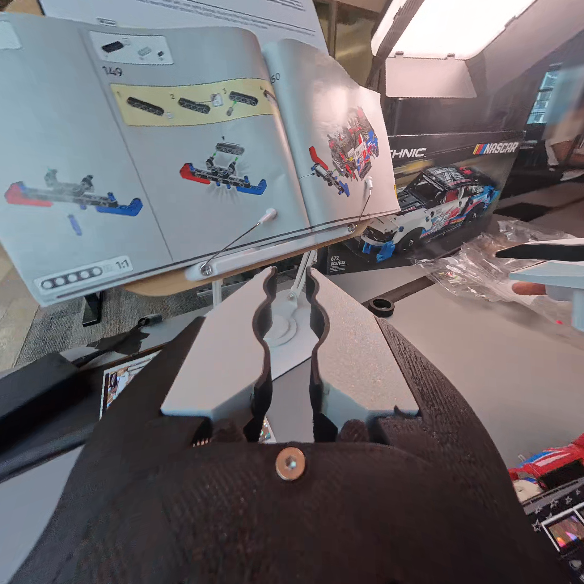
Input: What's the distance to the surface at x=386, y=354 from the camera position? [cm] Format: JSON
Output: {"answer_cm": 8.0}
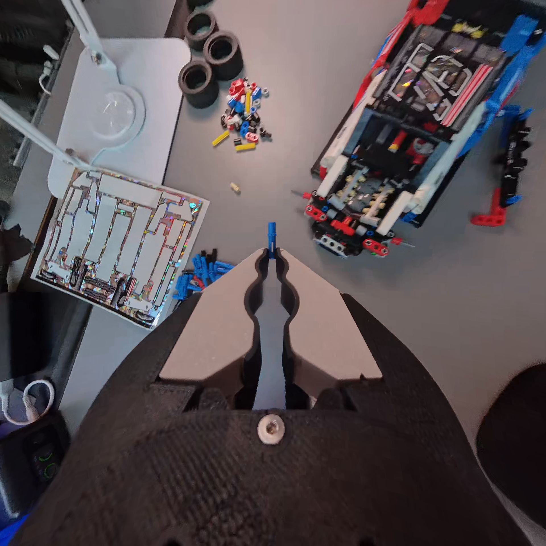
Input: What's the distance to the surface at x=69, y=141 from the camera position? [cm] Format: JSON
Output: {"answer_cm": 30.4}
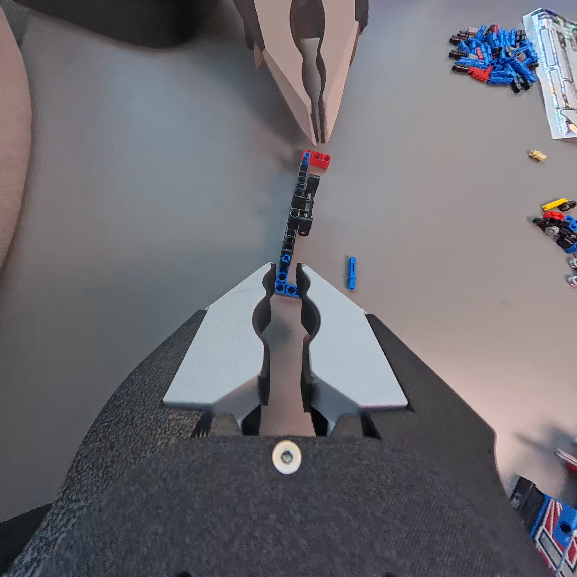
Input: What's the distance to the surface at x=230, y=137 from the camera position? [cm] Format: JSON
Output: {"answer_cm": 19.9}
